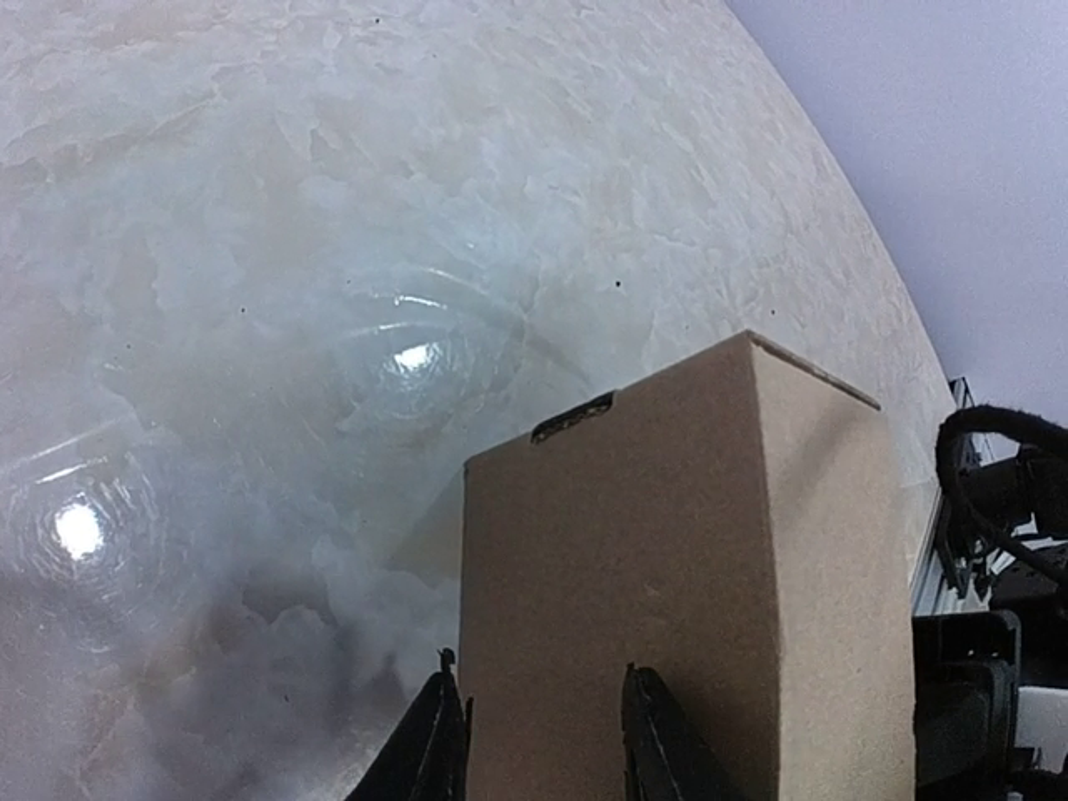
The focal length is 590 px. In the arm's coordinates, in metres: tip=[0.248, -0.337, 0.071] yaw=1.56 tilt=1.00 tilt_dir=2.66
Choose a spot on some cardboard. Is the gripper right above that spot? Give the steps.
Cardboard: at (691, 526)
Spot straight below the gripper: (403, 671)
Error right in the image ≈ 0.021 m
Error up in the image ≈ 0.028 m
Image right, in the arm's axes = (cos(yaw), sin(yaw)) = (cos(1.56), sin(1.56)) = (0.011, 1.000)
Image up, in the arm's axes = (-sin(yaw), cos(yaw)) = (-1.000, 0.011)
Move = error right × image right + error up × image up = 0.021 × (0.011, 1.000) + 0.028 × (-1.000, 0.011) = (-0.028, 0.021) m
New position = tip + move = (0.248, -0.337) + (-0.028, 0.021) = (0.220, -0.316) m
Distance to move = √((-0.028)² + 0.021²) = 0.035 m
Lined up (within 0.02 m)? 0.035 ≥ 0.02, so no
